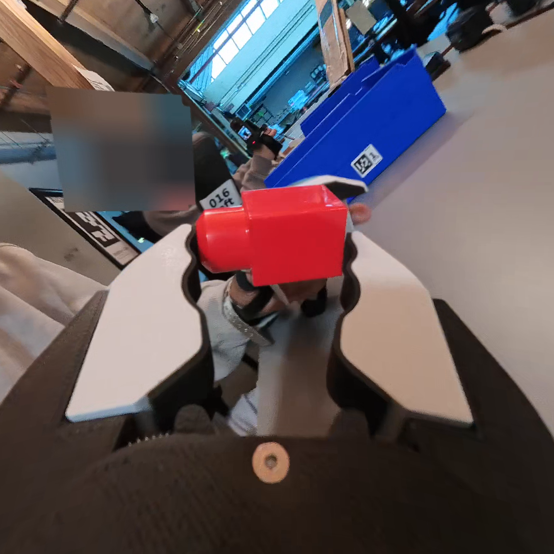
Q: Looking at this photo, what's the depth of the surface at 436,535 in cm? Round it.
A: 5cm.
Q: How far away does the surface at 371,391 sit from the point where this was shot?
[A] 7cm
[B] 14cm
A: [A] 7cm
Q: What is the Euclidean distance between the surface at 87,370 and the surface at 379,222?
[A] 60cm
[B] 34cm
[C] 108cm
[D] 19cm
A: [B] 34cm
Q: how far the surface at 436,535 from the surface at 199,504
[A] 7cm
[B] 2cm
[C] 5cm
[D] 3cm
A: [D] 3cm
Q: Tell me the distance from the viewpoint to the surface at 426,153.
[A] 39cm
[B] 21cm
A: [A] 39cm
Q: Next: the surface at 115,47 or the surface at 199,504, which is closer to the camera?
[A] the surface at 199,504
[B] the surface at 115,47
A: [A] the surface at 199,504
Q: Range to the surface at 379,222?
[A] 36cm
[B] 50cm
A: [A] 36cm
